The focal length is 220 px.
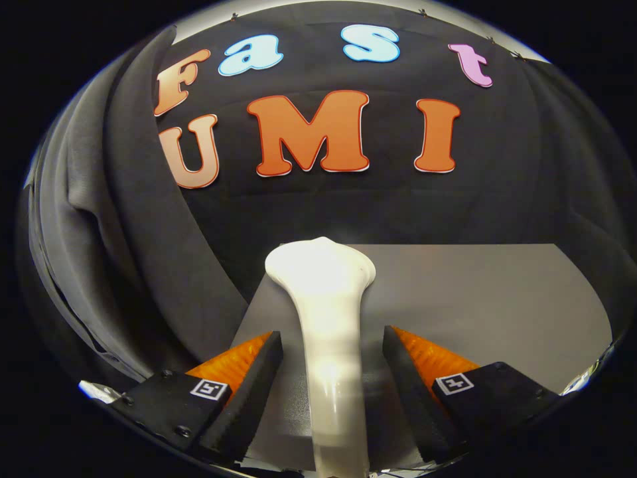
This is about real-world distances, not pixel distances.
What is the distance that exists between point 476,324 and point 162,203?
0.317 meters

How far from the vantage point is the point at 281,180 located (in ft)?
2.265

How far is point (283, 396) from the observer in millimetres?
139

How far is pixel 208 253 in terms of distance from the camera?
169mm

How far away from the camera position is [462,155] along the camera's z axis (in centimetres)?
63.5

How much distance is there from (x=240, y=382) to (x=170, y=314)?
0.081 meters

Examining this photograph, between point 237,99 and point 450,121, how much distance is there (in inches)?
28.95

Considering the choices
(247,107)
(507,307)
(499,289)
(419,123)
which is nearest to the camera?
(507,307)

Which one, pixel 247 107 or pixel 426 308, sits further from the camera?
pixel 247 107

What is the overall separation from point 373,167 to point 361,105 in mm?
261

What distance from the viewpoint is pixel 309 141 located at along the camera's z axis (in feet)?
2.116

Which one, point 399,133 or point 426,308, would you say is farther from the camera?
point 399,133

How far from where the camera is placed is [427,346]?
0.346ft

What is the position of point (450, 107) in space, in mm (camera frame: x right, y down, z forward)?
(462, -559, 534)

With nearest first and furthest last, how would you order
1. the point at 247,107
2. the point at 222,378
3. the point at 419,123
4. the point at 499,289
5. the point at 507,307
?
the point at 222,378 → the point at 507,307 → the point at 499,289 → the point at 247,107 → the point at 419,123

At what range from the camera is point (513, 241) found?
0.766 metres

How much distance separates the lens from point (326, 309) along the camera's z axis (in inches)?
7.04

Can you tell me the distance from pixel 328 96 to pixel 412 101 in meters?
0.290

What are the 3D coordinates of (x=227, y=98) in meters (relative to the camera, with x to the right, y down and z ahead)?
(-0.304, -0.524, 0.514)

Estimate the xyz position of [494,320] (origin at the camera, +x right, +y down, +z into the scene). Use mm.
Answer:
(205, 108, 173)

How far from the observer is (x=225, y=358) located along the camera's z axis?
100mm

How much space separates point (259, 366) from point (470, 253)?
1.149 feet

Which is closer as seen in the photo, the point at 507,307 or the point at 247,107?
the point at 507,307
